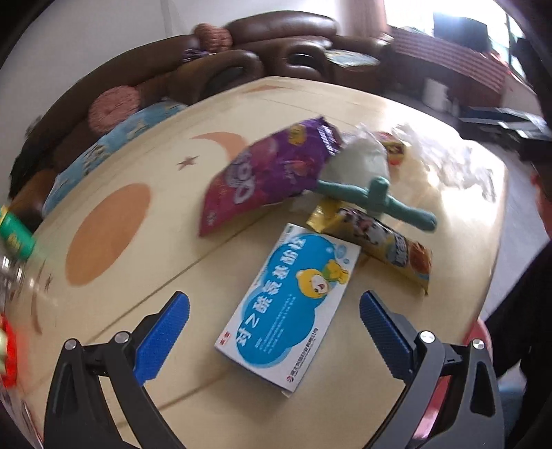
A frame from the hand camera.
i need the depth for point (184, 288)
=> That's 17cm.
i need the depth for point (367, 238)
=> That's 14cm.
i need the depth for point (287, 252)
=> That's 15cm.
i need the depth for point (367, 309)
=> That's 10cm.
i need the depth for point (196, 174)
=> That's 28cm.
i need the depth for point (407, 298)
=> That's 13cm.
